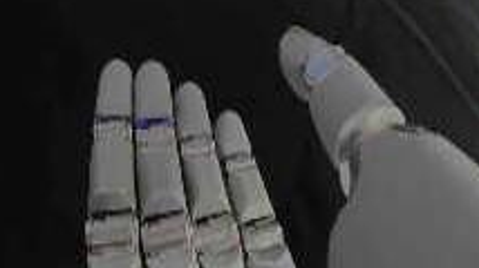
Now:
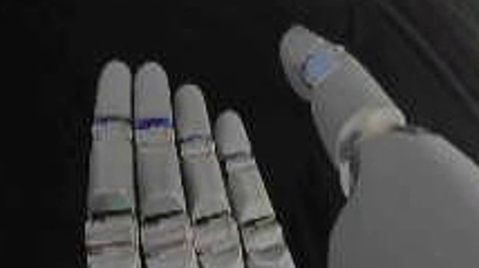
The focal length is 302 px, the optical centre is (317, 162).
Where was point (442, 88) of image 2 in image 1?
[440, 83]
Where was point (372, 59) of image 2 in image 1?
[372, 52]
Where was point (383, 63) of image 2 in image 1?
[383, 57]
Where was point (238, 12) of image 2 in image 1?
[237, 0]
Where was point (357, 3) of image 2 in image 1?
out of view
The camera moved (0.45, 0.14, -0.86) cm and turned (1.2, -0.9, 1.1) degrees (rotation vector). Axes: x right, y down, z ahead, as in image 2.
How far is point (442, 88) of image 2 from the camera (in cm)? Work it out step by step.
Match in image 1: (440, 83)
Lens distortion: too large to triangulate
Depth ≈ 107.4 cm
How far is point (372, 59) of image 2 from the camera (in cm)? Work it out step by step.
Match in image 1: (372, 52)
Lens distortion: too large to triangulate
Depth ≈ 87.8 cm
